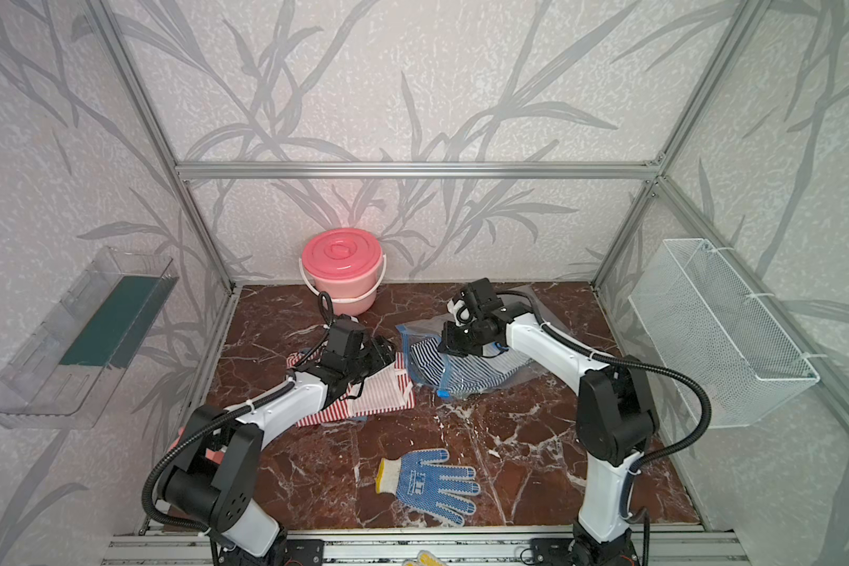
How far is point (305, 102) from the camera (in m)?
0.860
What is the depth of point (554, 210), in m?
1.079
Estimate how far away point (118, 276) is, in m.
0.796
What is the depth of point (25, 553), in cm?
60.1
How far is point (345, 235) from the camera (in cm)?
110.6
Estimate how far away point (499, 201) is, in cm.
105.7
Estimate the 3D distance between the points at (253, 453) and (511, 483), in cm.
60.5
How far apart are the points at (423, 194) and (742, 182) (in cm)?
67.0
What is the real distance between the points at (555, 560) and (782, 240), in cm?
71.2
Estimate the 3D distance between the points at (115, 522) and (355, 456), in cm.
49.7
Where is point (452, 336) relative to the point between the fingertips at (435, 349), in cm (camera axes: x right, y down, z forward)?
2.6, -3.5, -9.6
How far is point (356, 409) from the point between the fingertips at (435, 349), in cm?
23.7
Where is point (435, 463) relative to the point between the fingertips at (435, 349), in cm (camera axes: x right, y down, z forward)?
-0.8, 25.0, -7.1
